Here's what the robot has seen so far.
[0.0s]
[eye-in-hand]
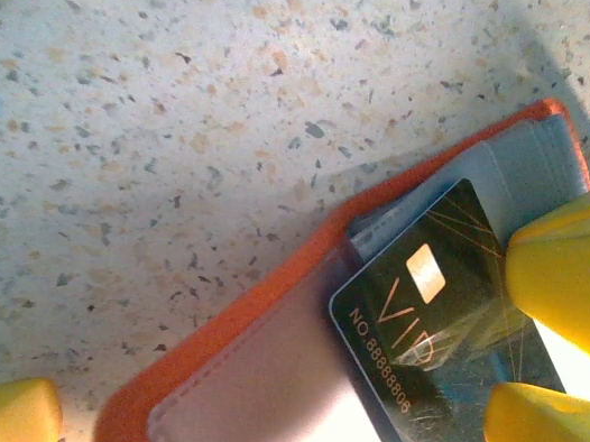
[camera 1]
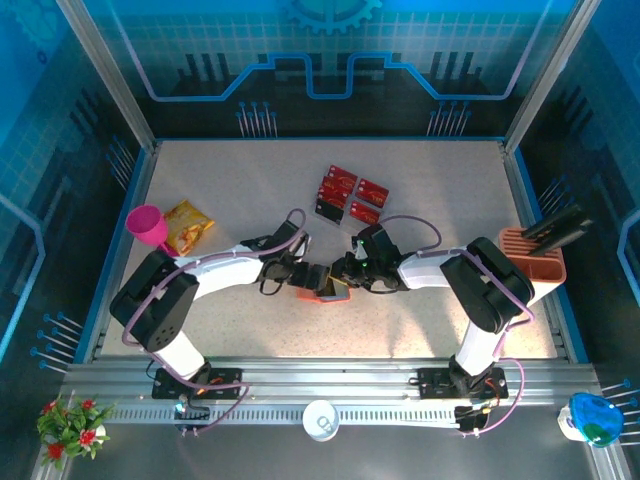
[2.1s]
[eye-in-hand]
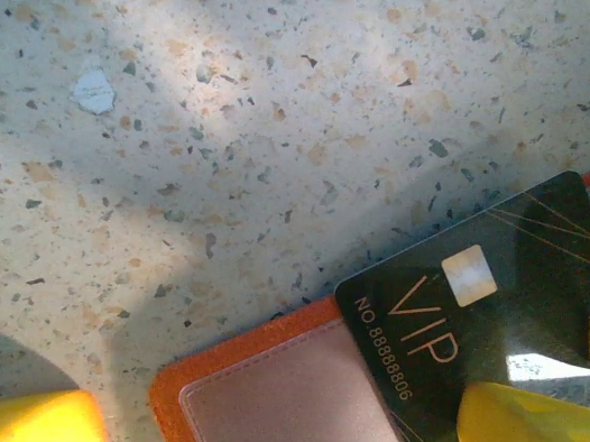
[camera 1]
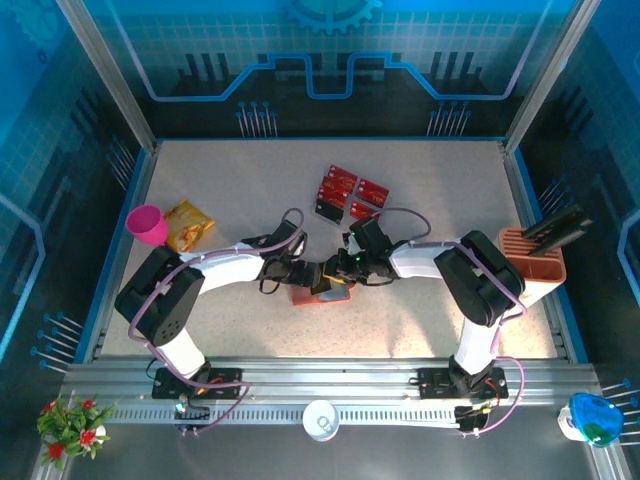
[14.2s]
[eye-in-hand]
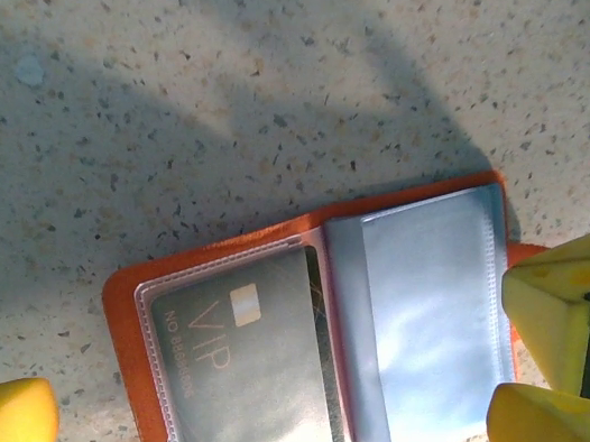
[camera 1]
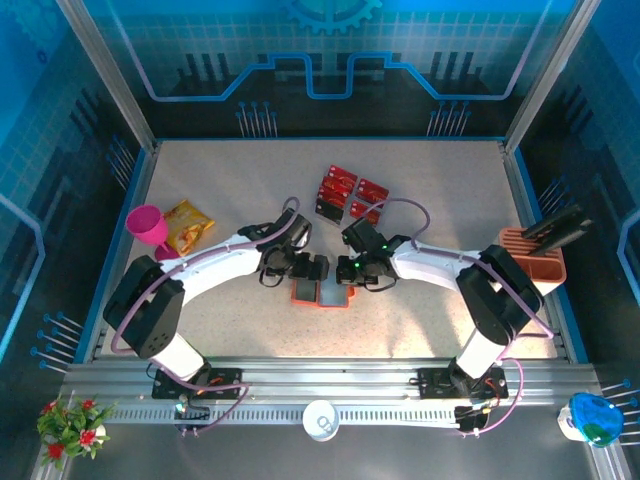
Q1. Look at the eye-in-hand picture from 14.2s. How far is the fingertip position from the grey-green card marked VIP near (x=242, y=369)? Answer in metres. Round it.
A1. Approximately 0.04 m.

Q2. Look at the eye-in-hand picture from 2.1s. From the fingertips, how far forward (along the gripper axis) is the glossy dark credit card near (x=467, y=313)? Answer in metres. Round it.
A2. Approximately 0.01 m.

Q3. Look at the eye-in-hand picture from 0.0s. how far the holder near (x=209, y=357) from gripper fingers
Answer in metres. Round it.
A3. Approximately 0.02 m.

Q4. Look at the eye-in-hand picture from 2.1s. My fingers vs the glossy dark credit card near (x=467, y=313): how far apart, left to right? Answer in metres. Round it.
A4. Right: 0.04 m.

